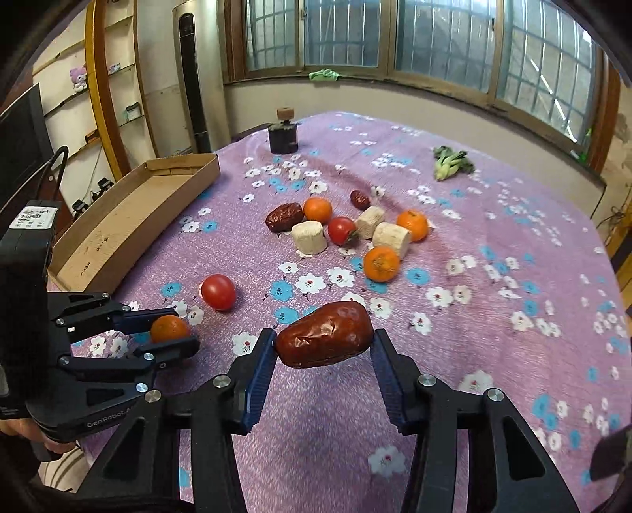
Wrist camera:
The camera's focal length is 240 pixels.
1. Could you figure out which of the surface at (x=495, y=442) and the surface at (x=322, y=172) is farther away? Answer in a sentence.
As for the surface at (x=495, y=442) and the surface at (x=322, y=172), the farther away is the surface at (x=322, y=172).
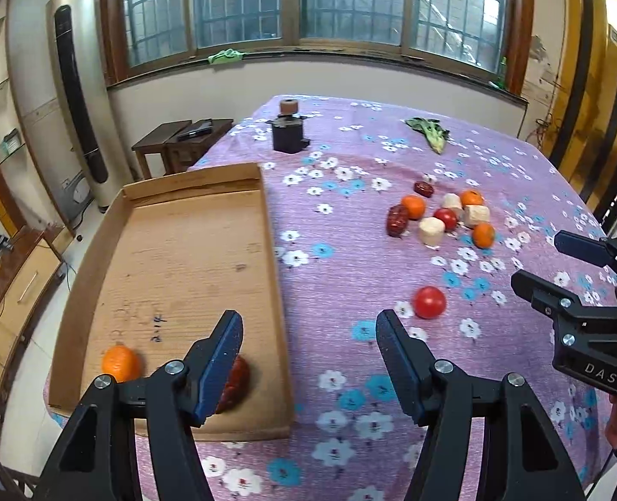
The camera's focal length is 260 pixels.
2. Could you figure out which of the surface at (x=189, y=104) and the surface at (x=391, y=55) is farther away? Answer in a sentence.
As for the surface at (x=189, y=104) and the surface at (x=391, y=55), the farther away is the surface at (x=189, y=104).
